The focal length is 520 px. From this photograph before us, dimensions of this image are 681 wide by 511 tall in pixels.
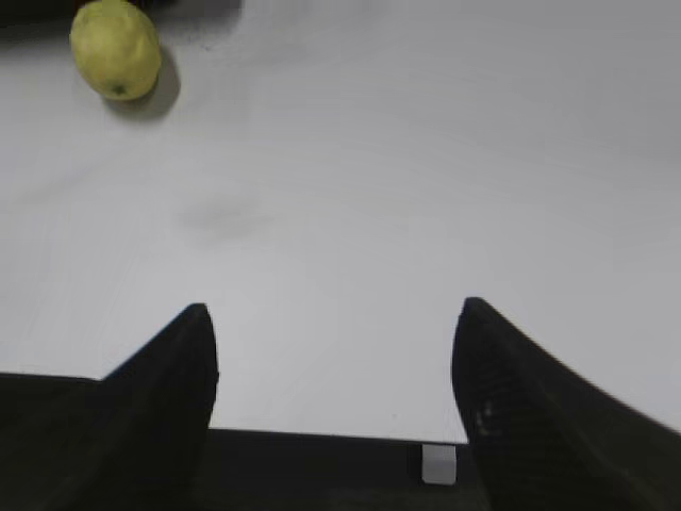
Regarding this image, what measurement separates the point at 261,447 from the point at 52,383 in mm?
139

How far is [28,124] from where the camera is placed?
0.417 metres

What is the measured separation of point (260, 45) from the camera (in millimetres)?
441

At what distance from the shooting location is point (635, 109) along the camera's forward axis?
0.394 meters

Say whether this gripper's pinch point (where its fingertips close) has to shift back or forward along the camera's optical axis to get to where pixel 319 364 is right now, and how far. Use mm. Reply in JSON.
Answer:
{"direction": "forward", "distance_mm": 202}

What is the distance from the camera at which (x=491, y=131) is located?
0.392 meters

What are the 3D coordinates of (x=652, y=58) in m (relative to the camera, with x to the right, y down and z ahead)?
(0.244, -0.140, 0.414)

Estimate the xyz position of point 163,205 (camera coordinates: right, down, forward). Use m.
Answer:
(-0.130, -0.022, 0.379)

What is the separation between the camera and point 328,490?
293 millimetres

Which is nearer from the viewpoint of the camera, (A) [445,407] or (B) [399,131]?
(A) [445,407]

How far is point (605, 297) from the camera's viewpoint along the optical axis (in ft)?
1.090

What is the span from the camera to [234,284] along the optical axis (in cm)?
34.9

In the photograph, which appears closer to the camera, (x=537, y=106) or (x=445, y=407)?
(x=445, y=407)

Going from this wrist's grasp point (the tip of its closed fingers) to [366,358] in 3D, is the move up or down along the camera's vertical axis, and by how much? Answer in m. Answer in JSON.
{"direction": "down", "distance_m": 0.050}

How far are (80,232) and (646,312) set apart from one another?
380 mm

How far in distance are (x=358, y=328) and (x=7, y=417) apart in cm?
22.0

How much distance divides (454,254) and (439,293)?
0.030 meters

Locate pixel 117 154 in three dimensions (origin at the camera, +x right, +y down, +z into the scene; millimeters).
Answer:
(-171, -62, 400)

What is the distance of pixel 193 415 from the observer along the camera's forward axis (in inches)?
4.06

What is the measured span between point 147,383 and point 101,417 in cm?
1.0

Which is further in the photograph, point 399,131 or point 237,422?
point 399,131

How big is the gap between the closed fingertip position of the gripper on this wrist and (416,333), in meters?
0.215

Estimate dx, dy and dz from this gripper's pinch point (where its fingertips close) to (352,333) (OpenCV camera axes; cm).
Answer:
(0.7, 3.6, 20.9)

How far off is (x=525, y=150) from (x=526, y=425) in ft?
1.089

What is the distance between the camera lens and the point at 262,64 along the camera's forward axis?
433 millimetres
